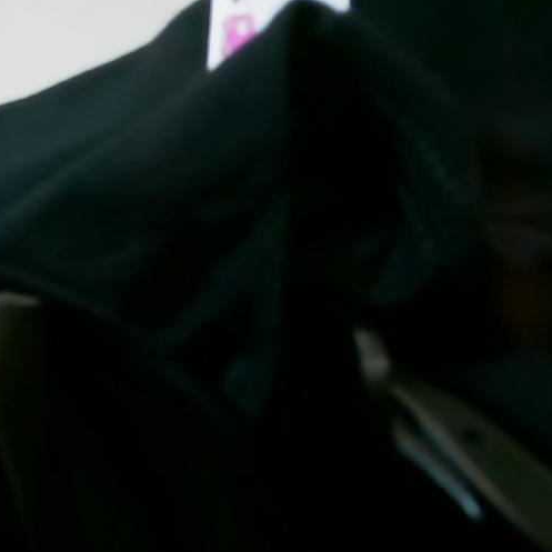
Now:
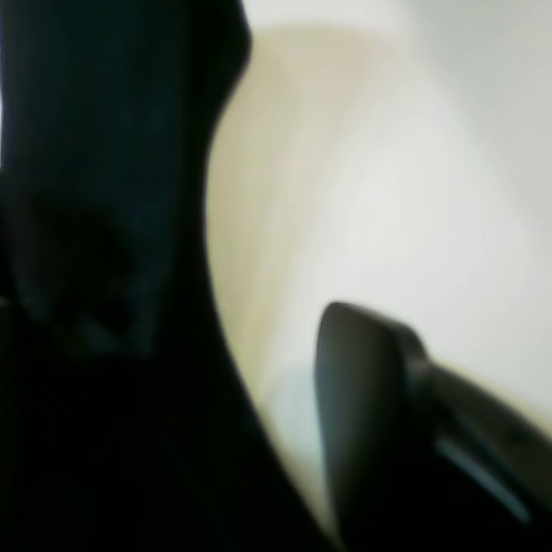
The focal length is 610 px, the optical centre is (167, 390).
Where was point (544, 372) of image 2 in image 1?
out of view
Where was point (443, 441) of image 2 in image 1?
on the gripper
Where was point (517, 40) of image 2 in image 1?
out of view
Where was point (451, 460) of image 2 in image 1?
on the gripper
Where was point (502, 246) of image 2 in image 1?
out of view
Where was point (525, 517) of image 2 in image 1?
on the gripper
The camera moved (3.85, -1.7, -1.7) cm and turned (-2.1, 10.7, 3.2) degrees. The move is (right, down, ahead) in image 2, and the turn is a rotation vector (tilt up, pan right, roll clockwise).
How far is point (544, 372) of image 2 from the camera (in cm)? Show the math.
In image 1: out of view, so can't triangulate
Depth by eye ≈ 11.8 cm
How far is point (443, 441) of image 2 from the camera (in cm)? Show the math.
In image 1: it moves with the camera, so can't triangulate
Depth by eye ≈ 7.5 cm
